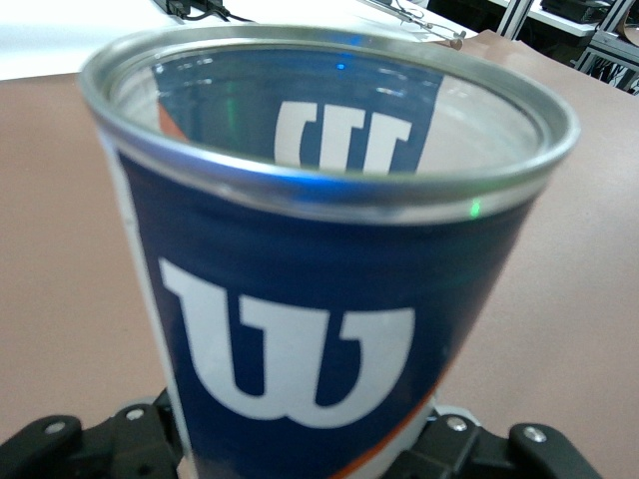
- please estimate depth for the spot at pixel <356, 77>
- The depth is 0.13 m.
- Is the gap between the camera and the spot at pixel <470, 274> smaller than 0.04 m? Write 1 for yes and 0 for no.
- 0
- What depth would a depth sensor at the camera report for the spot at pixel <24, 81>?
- 0.44 m.
